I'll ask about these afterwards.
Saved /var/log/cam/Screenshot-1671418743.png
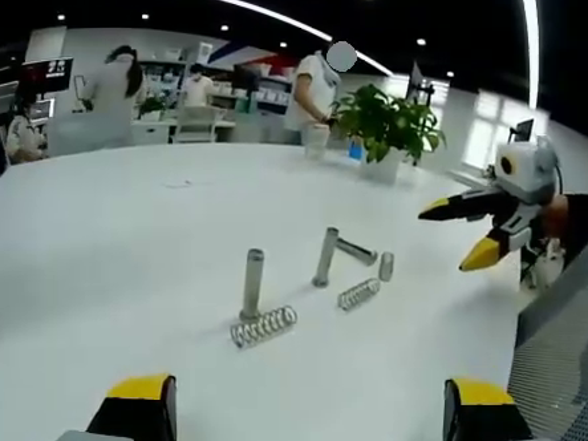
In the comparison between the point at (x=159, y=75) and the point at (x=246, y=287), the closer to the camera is the point at (x=246, y=287).
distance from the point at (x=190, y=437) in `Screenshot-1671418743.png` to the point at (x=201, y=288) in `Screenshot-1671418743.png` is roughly 13.9 cm
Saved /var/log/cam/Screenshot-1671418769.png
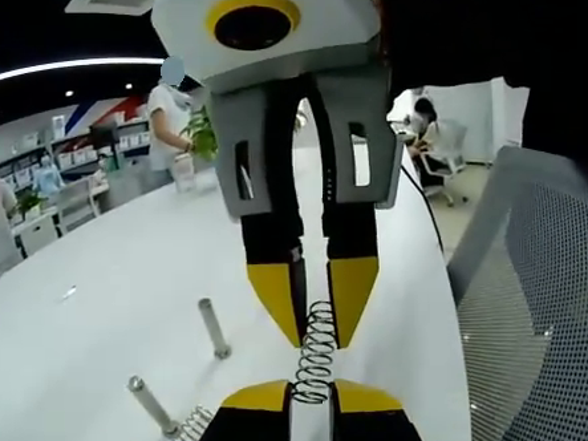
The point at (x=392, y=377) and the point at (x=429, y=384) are 2.9 cm apart.
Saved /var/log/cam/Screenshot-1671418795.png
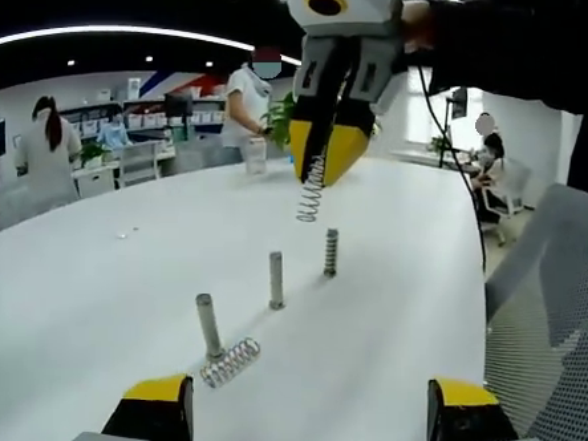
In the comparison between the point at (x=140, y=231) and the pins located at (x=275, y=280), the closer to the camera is the pins located at (x=275, y=280).
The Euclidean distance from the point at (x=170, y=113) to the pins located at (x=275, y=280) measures 435.7 cm.
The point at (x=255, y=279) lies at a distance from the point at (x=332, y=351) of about 14.4 cm.
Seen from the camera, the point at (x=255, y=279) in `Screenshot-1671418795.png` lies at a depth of 32.5 cm.
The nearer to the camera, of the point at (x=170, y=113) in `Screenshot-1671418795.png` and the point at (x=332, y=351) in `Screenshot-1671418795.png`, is the point at (x=332, y=351) in `Screenshot-1671418795.png`.
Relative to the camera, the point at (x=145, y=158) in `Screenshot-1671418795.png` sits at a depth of 281.3 cm.
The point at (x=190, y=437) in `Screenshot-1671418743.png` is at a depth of 10.7 cm.
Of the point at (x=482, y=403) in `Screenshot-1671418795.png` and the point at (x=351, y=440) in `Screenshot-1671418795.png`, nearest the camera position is the point at (x=482, y=403) in `Screenshot-1671418795.png`.
